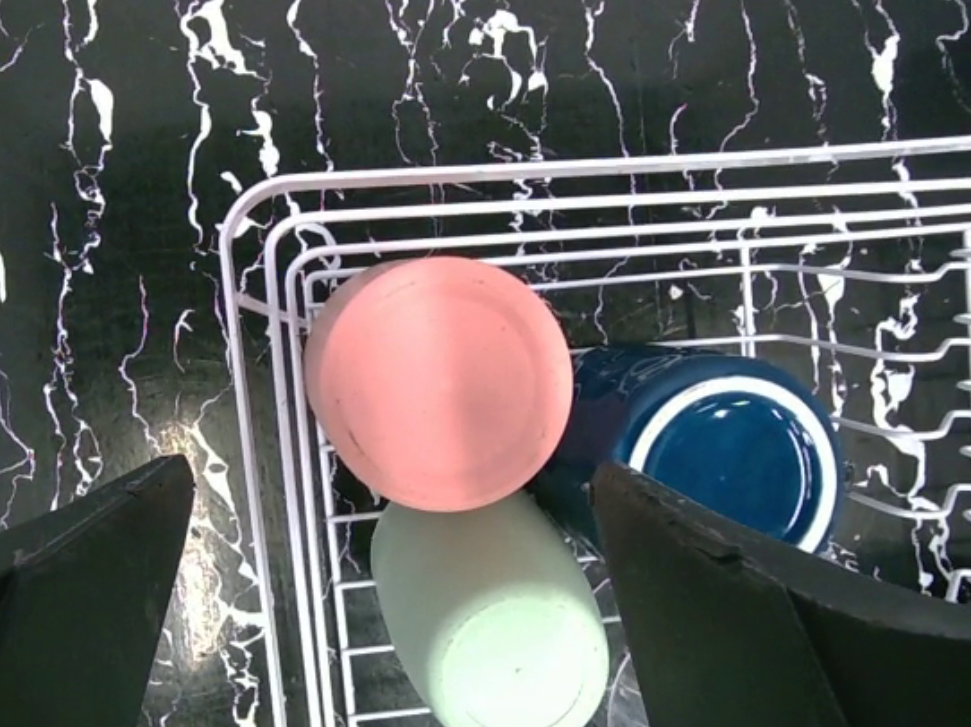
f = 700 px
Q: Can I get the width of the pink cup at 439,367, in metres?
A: 0.062 m
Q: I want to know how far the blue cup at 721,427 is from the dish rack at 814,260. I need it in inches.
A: 6.8 in
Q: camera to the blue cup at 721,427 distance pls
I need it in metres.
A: 0.217 m
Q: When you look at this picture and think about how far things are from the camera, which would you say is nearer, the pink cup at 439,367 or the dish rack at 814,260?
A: the pink cup
